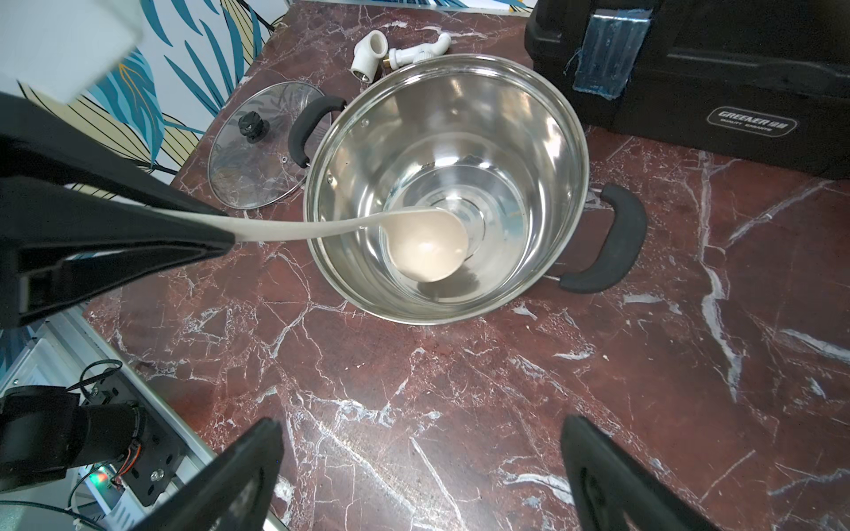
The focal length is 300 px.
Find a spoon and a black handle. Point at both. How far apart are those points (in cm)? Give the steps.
Spoon: pixel (426, 233), depth ≈ 30.3 cm
Black handle: pixel (624, 240), depth ≈ 20.5 cm
Offset across the image ≈ 13.4 cm
Depth offset = 30.3 − 20.5 = 9.8 cm
Total distance = √(offset across the image² + depth offset²) = √(13.4² + 9.8²) = 16.6 cm
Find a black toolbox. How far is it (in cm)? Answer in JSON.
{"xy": [739, 83], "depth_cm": 24.5}
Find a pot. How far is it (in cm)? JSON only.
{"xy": [461, 137], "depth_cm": 35.6}
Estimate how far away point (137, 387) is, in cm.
42.2
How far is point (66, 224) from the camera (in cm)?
9.6
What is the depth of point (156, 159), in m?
0.578
